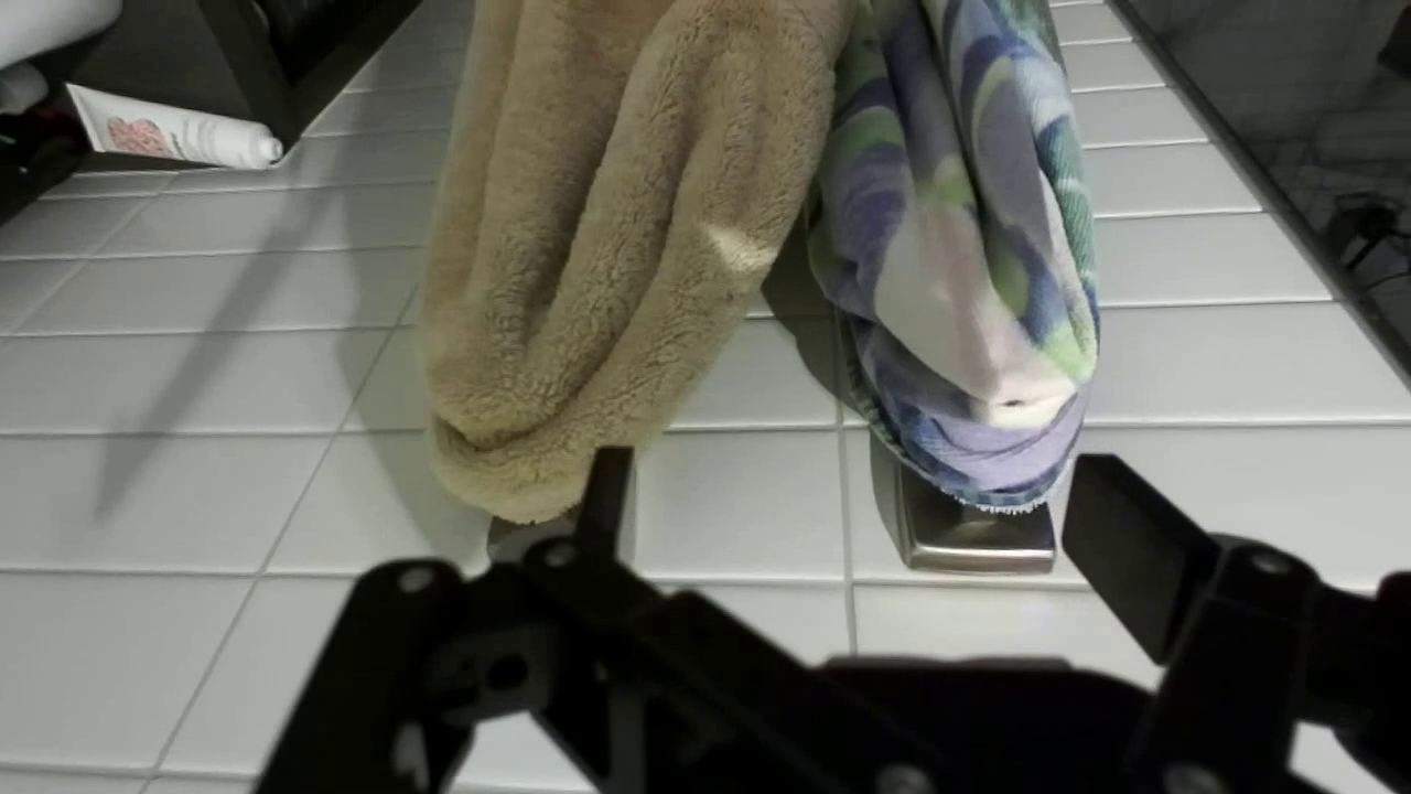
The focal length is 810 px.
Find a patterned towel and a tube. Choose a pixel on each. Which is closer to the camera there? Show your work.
Patterned towel: pixel (952, 224), depth ≈ 27.2 cm
Tube: pixel (135, 128), depth ≈ 52.8 cm
Depths: 27.2 < 52.8
Closer: patterned towel
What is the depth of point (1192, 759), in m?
0.07
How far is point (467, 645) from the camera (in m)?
0.11
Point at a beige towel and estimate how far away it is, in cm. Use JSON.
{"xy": [644, 106], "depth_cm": 28.2}
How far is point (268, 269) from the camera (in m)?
0.47
